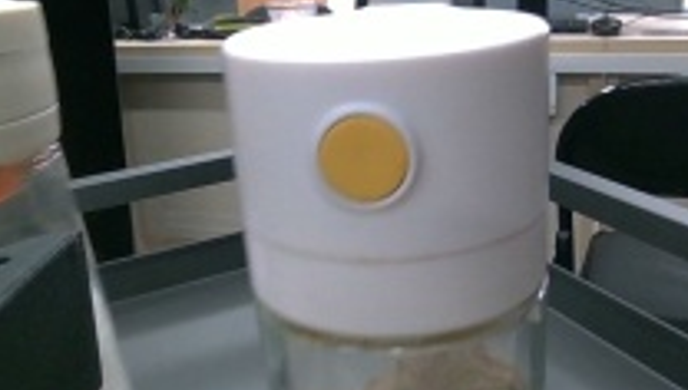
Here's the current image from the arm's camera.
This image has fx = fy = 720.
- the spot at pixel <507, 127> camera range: 4.9 inches
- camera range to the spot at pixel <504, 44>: 4.7 inches
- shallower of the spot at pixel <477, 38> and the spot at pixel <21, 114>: the spot at pixel <477, 38>
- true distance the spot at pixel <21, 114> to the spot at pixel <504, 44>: 5.2 inches
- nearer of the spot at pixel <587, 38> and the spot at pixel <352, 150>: the spot at pixel <352, 150>
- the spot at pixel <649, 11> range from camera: 69.2 inches
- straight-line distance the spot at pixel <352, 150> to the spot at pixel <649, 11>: 73.2 inches
